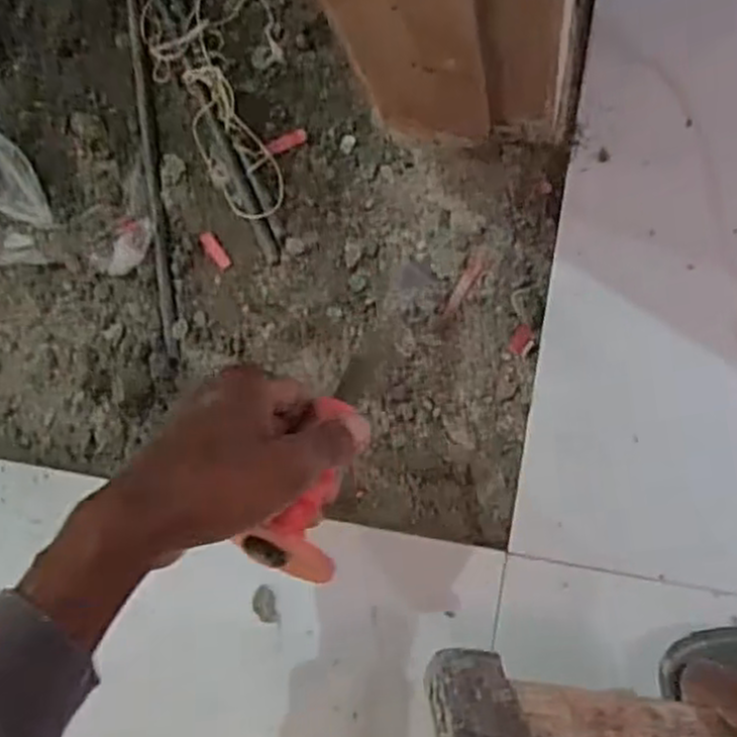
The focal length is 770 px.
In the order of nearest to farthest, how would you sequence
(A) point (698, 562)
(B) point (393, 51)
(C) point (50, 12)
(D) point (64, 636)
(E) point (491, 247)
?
(D) point (64, 636) < (B) point (393, 51) < (A) point (698, 562) < (E) point (491, 247) < (C) point (50, 12)

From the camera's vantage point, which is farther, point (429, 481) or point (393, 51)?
point (429, 481)

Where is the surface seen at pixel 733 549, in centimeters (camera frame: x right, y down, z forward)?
(22.6, 11.2, 46.2)

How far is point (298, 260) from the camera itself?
0.549 metres

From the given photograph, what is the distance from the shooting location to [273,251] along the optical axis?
1.814 feet

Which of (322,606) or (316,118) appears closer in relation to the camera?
(322,606)

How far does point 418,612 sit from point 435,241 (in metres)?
0.251

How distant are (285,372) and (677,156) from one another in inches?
11.55

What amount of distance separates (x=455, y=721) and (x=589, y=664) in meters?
0.202

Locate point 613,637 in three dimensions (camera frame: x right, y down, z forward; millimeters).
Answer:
(154, 169, 470)

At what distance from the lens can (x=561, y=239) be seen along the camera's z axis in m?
0.493

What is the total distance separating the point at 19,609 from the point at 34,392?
320 millimetres

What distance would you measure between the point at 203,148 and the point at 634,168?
30.1 cm

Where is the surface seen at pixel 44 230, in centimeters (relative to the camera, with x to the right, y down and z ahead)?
(-23.8, -10.1, 58.2)

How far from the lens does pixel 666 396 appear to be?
47.2 cm

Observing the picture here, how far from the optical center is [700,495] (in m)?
0.469

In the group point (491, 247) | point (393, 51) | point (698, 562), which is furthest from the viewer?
point (491, 247)

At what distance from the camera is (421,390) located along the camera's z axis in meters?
0.532

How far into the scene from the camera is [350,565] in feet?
1.663

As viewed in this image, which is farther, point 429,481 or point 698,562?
point 429,481

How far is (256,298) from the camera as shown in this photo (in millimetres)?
555

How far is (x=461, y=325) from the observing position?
52.8cm

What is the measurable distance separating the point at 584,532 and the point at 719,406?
11.4cm
